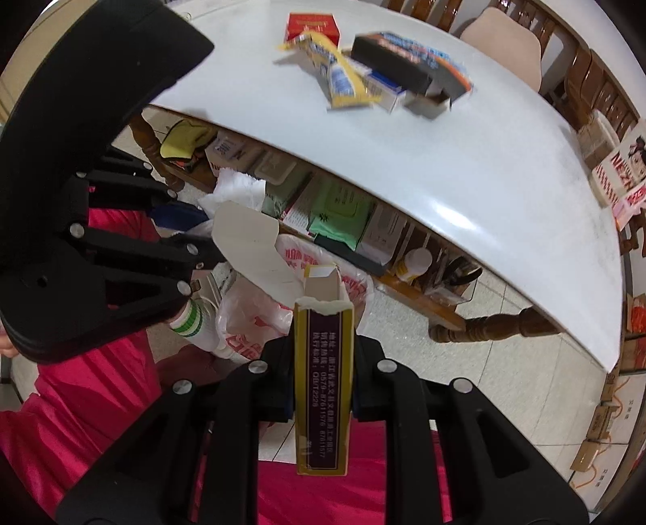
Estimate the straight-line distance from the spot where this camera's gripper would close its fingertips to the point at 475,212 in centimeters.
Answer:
13.3

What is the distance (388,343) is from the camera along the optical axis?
0.632 meters

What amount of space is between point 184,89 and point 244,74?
0.061m

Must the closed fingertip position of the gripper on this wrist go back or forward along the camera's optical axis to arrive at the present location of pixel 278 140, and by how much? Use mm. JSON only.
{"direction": "forward", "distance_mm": 29}

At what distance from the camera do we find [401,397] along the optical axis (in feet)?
0.203

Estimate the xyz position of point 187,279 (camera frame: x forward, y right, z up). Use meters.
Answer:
(0.108, -0.065, -0.010)

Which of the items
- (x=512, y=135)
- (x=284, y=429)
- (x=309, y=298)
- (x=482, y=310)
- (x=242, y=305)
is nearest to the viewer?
(x=309, y=298)

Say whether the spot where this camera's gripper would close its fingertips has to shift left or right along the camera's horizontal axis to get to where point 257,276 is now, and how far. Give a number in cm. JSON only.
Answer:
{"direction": "left", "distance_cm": 2.4}

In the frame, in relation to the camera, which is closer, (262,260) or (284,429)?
(262,260)

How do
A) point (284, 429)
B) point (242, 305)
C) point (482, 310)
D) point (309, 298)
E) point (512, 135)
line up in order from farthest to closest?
point (482, 310), point (284, 429), point (242, 305), point (512, 135), point (309, 298)

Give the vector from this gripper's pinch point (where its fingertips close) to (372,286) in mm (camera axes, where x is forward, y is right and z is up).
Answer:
(308, 87, -13)

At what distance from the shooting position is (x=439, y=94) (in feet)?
0.458

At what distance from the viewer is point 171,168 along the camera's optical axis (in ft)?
1.738

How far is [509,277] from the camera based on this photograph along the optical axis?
14.8cm

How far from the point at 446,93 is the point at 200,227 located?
19.8 centimetres

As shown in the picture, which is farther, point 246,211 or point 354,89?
point 354,89

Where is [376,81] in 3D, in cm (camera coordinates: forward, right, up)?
(15.3, 4.2, 13.8)

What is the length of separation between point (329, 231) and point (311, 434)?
40.3 cm

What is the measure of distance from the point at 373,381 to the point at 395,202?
0.373 ft

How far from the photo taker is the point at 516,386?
610mm

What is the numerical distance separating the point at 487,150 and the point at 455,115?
0.151 ft

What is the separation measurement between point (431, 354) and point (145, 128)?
3.205ft

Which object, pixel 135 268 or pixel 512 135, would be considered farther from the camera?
pixel 512 135

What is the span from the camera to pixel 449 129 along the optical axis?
17.6 cm

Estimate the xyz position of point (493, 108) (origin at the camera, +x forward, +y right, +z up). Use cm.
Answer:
(20.5, 20.6, 18.3)

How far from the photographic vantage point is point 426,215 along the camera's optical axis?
0.152 meters

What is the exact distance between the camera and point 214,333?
494 mm
